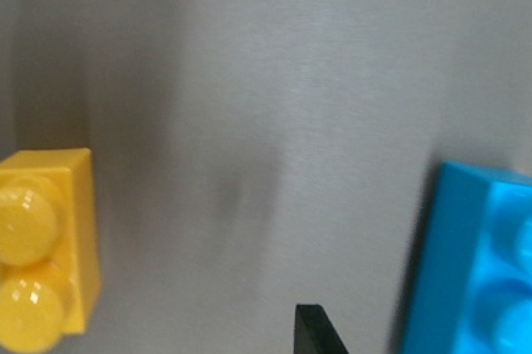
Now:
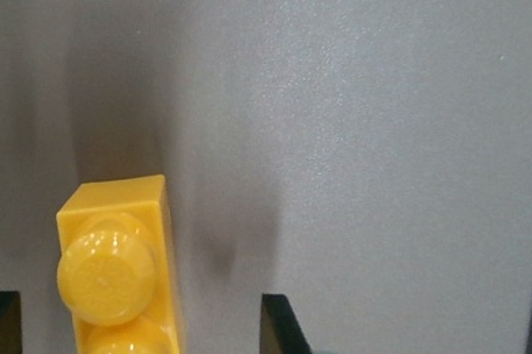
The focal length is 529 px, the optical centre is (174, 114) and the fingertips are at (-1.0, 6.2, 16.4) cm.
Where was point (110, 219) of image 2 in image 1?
[29, 180]
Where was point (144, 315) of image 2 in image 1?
[50, 261]
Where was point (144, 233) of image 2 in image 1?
[56, 193]
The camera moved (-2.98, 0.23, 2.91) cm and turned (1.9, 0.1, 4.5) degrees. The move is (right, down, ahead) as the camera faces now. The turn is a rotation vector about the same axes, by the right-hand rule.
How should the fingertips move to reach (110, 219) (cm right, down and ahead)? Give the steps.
In image 1: (29, 180)
Lens distortion: small
Without the rotation = (29, 180) rotated by (-1.9, -0.1, -4.5) degrees = (34, 209)
Disparity in x = 34 - 110 = -76 px
Pixels from centre = 34 - 174 = -140 px
Depth = (focal length × move right - pixels from centre × move ahead) / disparity = (529 × (-2.98) - (-140) × 2.91) / (-76) = (-1576.42 - (-407.4)) / (-76) = -1169.02 / (-76) = 15.4 cm
Right of the camera = (x - centre x) × depth / focal length = (110 - 174) × 15.4 / 529 = -1.9 cm
Down from the camera = (y - centre y) × depth / focal length = (219 - 114) × 15.4 / 529 = 3.1 cm
Offset = (right, down, depth) - fingertips = (-1.9, 3.1, 15.4) - (-1.0, 6.2, 16.4) = (-0.9, -3.1, -1.0) cm
If I closed now, would that point be between the fingertips? no
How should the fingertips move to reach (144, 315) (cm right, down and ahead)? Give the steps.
In image 1: (50, 261)
Lens distortion: small
Without the rotation = (50, 261) rotated by (-1.9, -0.1, -4.5) degrees = (60, 290)
Disparity in x = 60 - 144 = -84 px
Pixels from centre = 60 - 174 = -114 px
Depth = (focal length × move right - pixels from centre × move ahead) / disparity = (529 × (-2.98) - (-114) × 2.91) / (-84) = (-1576.42 - (-331.74)) / (-84) = -1244.68 / (-84) = 14.8 cm
Right of the camera = (x - centre x) × depth / focal length = (144 - 174) × 14.8 / 529 = -0.8 cm
Down from the camera = (y - centre y) × depth / focal length = (315 - 114) × 14.8 / 529 = 5.6 cm
Offset = (right, down, depth) - fingertips = (-0.8, 5.6, 14.8) - (-1.0, 6.2, 16.4) = (0.2, -0.6, -1.6) cm
If I closed now, would that point be between the fingertips? yes
